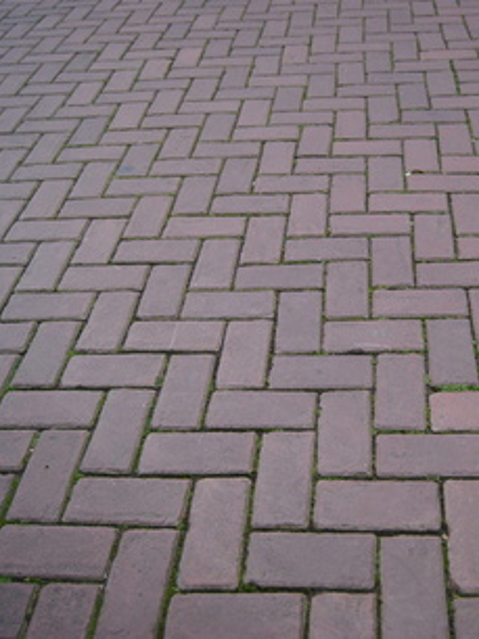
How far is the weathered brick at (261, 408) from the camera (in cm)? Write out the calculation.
Edge pixels: (207, 410), (315, 410)
True size ≈ 20.1 cm
Size in pixels = 315 - 207 = 108 px
Focal length ≈ 720 px
Distance = focal length × true size / size in pixels = 720 × 20.1 / 108 = 134.0 cm
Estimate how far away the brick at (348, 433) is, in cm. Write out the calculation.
Edge pixels: (344, 391), (344, 475)
True size ≈ 15.3 cm
Size in pixels = 475 - 391 = 84 px
Distance = focal length × true size / size in pixels = 720 × 15.3 / 84 = 131.1 cm
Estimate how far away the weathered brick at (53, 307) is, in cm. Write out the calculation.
Edge pixels: (5, 307), (90, 305)
True size ≈ 19.0 cm
Size in pixels = √((90 - 5)² + (307 - 305)²) = 85 px
Distance = focal length × true size / size in pixels = 720 × 19.0 / 85 = 160.9 cm
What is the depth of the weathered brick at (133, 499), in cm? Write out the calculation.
Edge pixels: (70, 499), (185, 503)
True size ≈ 19.3 cm
Size in pixels = √((185 - 70)² + (503 - 499)²) = 115 px
Distance = focal length × true size / size in pixels = 720 × 19.3 / 115 = 120.8 cm
